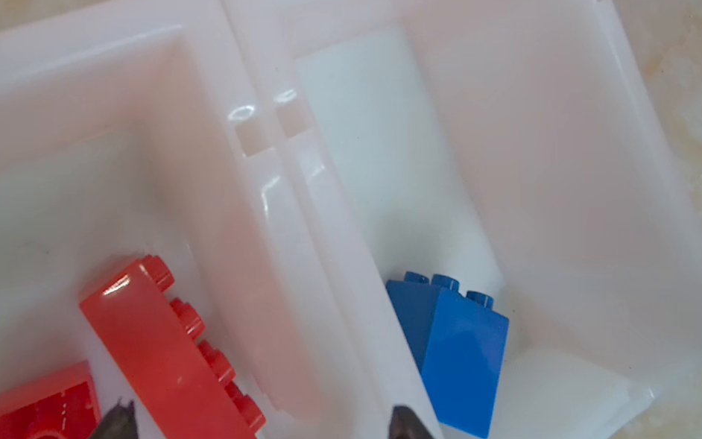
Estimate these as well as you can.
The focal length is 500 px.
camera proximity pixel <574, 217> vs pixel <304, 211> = pixel <304, 211>
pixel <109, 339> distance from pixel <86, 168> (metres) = 0.056
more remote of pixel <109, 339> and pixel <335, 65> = pixel <335, 65>
